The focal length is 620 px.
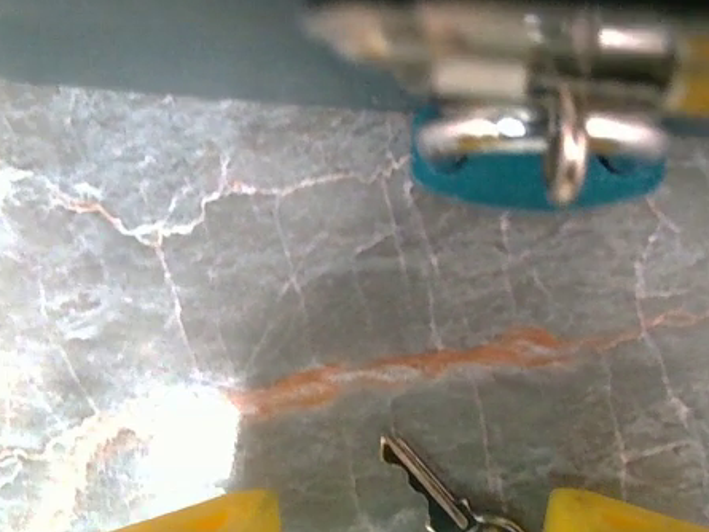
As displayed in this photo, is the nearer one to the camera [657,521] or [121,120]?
[657,521]

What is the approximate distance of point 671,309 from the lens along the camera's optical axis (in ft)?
0.268

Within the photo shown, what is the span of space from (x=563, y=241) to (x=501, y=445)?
3.1cm

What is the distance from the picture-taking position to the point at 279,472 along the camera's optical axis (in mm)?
97

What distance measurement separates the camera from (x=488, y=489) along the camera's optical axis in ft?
0.298

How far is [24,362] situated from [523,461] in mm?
80

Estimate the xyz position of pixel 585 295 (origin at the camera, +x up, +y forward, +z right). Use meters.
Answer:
(-0.004, 0.084, 0.032)

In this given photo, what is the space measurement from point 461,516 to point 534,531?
0.037ft

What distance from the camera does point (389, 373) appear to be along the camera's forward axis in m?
0.091

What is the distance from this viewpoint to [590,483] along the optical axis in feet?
0.287

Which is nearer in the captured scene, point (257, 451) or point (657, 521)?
point (657, 521)

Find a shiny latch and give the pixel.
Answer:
[532, 51]

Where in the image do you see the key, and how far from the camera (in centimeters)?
(426, 489), 9.3 centimeters

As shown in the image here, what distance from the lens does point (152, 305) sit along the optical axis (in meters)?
0.098

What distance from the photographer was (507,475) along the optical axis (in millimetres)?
90

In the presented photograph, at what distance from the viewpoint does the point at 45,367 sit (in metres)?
0.103

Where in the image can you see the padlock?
[532, 171]

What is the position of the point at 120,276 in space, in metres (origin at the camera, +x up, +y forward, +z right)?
(-0.002, 0.098, -0.035)
